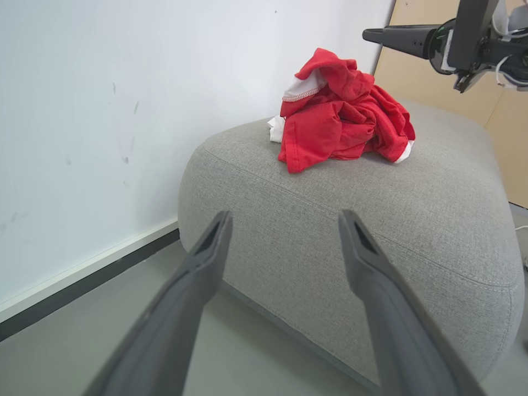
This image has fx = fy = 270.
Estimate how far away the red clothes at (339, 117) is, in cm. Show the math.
True size ≈ 15.2 cm
Edges: (333, 53), (344, 160)
Apparent size = √((344 − 333)² + (160 − 53)²) = 108 px
Depth = focal length × true size ÷ apparent size = 270 × 15.2 ÷ 108 = 38.0 cm
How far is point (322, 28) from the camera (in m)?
0.847
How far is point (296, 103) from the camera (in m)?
0.389
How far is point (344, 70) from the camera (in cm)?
34.7
